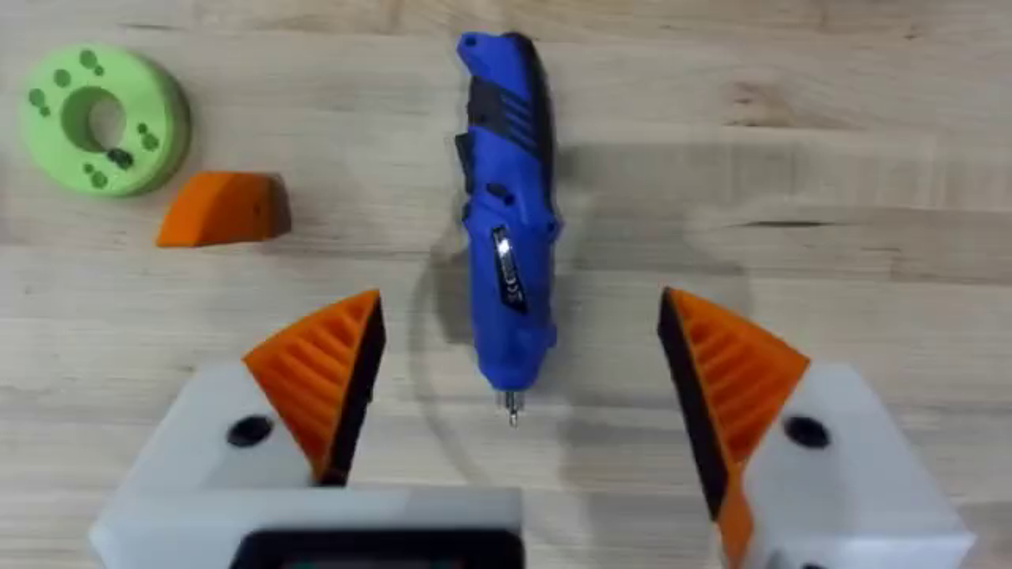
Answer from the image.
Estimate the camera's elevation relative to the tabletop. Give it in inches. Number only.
14.2
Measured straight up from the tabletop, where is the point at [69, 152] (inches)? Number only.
0.8
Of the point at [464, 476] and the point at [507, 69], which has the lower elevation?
point at [464, 476]
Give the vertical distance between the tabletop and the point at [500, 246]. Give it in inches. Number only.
1.7
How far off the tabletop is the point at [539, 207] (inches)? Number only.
1.4
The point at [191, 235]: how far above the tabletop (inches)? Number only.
3.4
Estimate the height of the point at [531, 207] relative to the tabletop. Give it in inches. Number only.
1.5
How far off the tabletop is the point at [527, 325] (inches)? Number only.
1.7
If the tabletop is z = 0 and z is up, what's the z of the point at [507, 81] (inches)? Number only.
1.4
